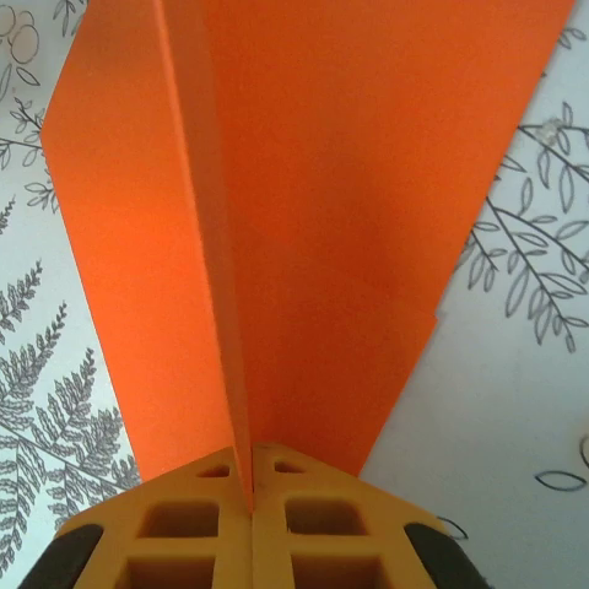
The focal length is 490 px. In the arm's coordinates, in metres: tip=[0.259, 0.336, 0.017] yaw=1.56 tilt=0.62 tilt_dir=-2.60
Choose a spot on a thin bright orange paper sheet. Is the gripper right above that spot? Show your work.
Thin bright orange paper sheet: at (371, 184)
Going straight down, the gripper lands at: (257, 465)
Offset right in the picture: about 0.024 m
Offset up in the picture: about 0.053 m
Picture right, in the arm's axes = (cos(yaw), sin(yaw)) = (cos(1.56), sin(1.56)) = (0.011, 1.000)
Picture up, in the arm's axes = (-sin(yaw), cos(yaw)) = (-1.000, 0.011)
Move = offset right * picture right + offset up * picture up = 0.024 * (0.011, 1.000) + 0.053 * (-1.000, 0.011) = (-0.053, 0.025) m
Goal = tip + move = (0.259, 0.336) + (-0.053, 0.025) = (0.206, 0.361) m
Length of the move = sqrt((-0.053)^2 + 0.025^2) = 0.059 m
Lined up (within 0.02 m)? 0.059 >= 0.02, so no
